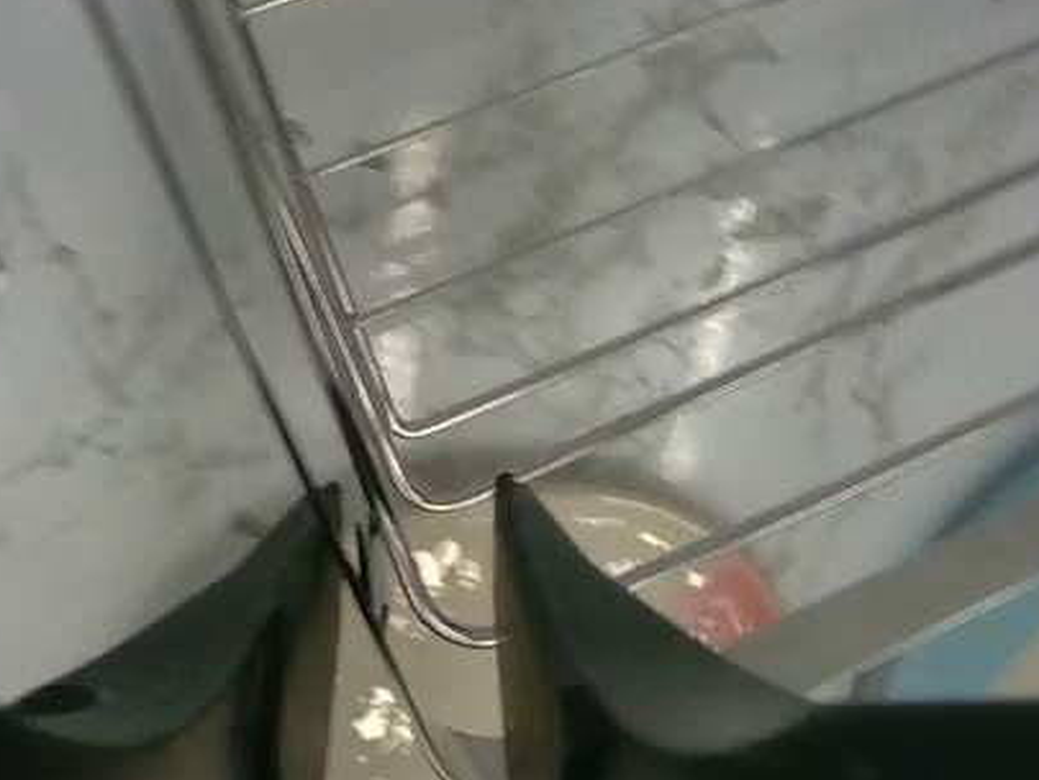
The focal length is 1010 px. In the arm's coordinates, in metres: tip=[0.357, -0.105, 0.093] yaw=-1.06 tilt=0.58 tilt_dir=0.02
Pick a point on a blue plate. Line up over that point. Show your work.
Blue plate: pixel (965, 660)
Spot straight below the gripper: (309, 335)
Gap right in the picture ≈ 0.208 m
Gap up in the picture ≈ -0.132 m
Picture right, in the arm's axes = (cos(yaw), sin(yaw)) = (cos(-1.06), sin(-1.06)) = (0.489, -0.872)
Picture up, in the arm's axes = (-sin(yaw), cos(yaw)) = (0.872, 0.489)
Move = gap right × picture right + gap up × picture up = 0.208 × (0.489, -0.872) + (-0.132) × (0.872, 0.489) = (-0.013, -0.246) m
New position = tip + move = (0.357, -0.105) + (-0.013, -0.246) = (0.344, -0.351) m
Distance to move = √((-0.013)² + (-0.246)²) = 0.246 m
Lined up before the move (within 0.02 m)? 0.246 ≥ 0.02, so no
